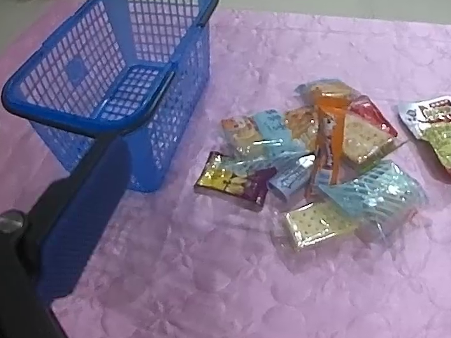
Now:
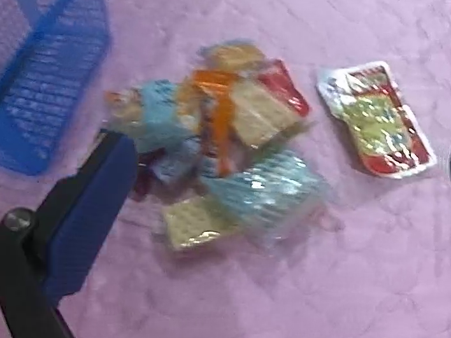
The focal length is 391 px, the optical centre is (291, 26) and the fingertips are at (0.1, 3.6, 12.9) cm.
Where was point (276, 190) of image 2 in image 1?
[382, 195]
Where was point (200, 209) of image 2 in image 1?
[318, 214]
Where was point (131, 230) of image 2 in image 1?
[252, 236]
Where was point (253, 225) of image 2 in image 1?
[365, 224]
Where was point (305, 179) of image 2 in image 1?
[405, 186]
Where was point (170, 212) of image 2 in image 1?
[289, 218]
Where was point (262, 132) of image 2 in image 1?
[365, 150]
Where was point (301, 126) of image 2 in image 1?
[393, 145]
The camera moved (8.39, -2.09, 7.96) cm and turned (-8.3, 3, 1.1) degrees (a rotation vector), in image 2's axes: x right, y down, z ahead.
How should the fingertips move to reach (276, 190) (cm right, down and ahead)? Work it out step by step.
Match in image 1: (382, 195)
Lens distortion: too large to triangulate
Depth ≈ 27.8 cm
Right of the camera ≈ -1.1 cm
Down from the camera ≈ 12.5 cm
From the fingertips = (right, down, depth) - fingertips = (-1.1, 12.5, 27.8) - (0.1, 3.6, 12.9) = (-1.2, 8.9, 14.9) cm
Between the fingers? no
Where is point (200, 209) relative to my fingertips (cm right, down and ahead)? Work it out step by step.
Match in image 1: (318, 214)
Lens distortion: too large to triangulate
Depth ≈ 28.8 cm
Right of the camera ≈ -7.5 cm
Down from the camera ≈ 15.0 cm
From the fingertips = (right, down, depth) - fingertips = (-7.5, 15.0, 28.8) - (0.1, 3.6, 12.9) = (-7.6, 11.4, 15.9) cm
Between the fingers? no
